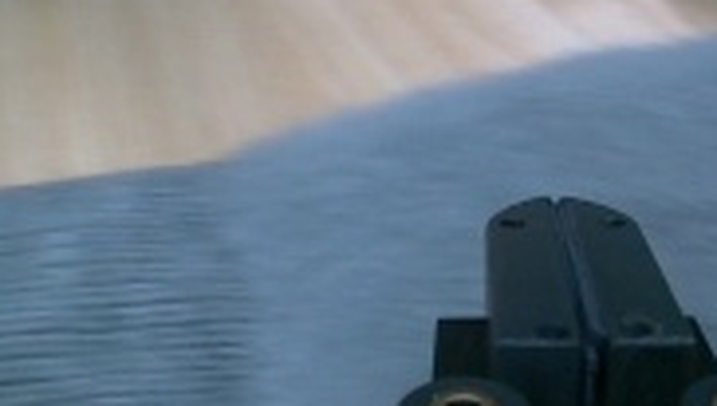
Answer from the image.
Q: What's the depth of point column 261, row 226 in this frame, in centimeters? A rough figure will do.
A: Around 17 cm.
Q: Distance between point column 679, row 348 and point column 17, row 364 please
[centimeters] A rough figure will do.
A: Around 12 cm.
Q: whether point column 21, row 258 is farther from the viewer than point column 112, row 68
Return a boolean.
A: False
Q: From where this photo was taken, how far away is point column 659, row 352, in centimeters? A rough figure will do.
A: Around 7 cm.
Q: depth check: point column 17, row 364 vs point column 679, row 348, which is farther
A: Point column 17, row 364.
